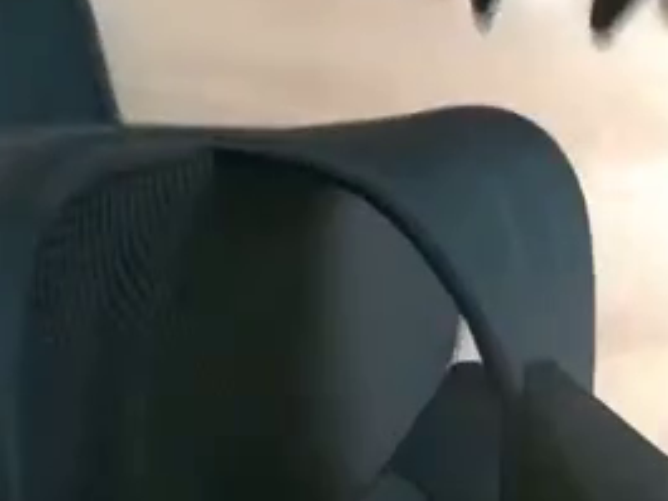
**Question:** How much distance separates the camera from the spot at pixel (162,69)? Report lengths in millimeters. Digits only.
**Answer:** 294

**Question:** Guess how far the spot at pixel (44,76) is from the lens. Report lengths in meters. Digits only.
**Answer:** 0.252

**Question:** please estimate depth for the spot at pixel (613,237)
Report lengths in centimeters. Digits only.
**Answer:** 36.0

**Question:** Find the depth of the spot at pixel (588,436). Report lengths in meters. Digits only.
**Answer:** 0.078

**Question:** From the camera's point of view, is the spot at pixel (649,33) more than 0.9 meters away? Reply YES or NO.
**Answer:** NO

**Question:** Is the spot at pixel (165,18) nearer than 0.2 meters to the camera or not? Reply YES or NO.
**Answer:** NO

